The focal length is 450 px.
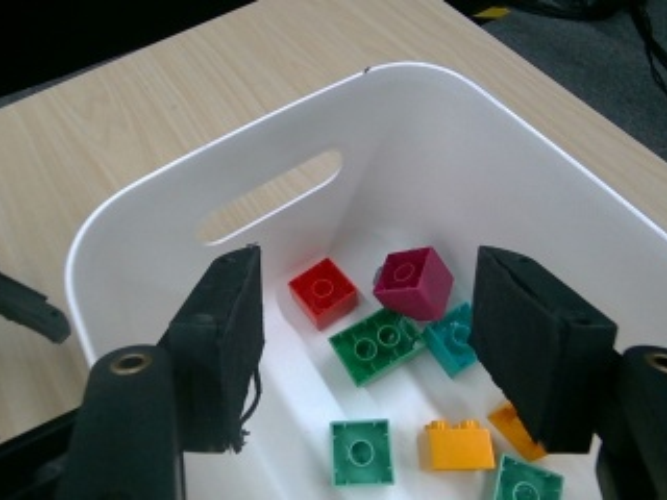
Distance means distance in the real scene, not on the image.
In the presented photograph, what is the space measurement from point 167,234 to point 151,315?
1.53 inches

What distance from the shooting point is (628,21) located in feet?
4.638

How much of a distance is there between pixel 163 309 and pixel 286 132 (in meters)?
0.102

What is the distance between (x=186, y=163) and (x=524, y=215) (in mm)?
151

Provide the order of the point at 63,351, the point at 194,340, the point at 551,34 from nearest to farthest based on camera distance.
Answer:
the point at 194,340
the point at 63,351
the point at 551,34

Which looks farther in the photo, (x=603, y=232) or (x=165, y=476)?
(x=603, y=232)

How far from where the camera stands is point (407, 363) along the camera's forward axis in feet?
0.922

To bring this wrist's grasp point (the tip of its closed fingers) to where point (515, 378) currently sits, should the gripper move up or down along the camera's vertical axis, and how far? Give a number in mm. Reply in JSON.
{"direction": "down", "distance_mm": 17}

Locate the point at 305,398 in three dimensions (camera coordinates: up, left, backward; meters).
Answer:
(-0.089, 0.017, -0.270)

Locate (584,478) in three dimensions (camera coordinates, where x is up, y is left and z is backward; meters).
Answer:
(-0.126, -0.138, -0.249)

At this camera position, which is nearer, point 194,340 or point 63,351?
point 194,340

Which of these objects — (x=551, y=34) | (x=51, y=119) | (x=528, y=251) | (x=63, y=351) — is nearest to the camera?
(x=528, y=251)

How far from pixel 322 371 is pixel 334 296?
0.046 meters

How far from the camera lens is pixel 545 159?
0.183 meters

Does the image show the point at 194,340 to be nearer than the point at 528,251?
Yes

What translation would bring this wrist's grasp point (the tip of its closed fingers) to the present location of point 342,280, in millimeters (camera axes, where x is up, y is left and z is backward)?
(-13, 2, -173)

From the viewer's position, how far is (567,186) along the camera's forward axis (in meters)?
0.182

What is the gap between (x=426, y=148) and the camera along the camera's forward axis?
233 mm

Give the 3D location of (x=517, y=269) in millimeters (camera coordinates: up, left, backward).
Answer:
(-4, -36, -89)

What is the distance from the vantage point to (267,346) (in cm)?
28.4

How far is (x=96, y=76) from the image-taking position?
41.2cm

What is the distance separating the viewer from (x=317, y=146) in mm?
215

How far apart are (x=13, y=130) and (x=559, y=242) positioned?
0.424m

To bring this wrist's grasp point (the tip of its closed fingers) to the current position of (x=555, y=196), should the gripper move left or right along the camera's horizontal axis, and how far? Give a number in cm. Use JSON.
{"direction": "right", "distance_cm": 8.5}

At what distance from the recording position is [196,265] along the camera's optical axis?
0.225 metres

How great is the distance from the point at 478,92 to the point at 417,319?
0.132 metres

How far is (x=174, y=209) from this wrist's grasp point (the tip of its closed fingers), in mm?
107
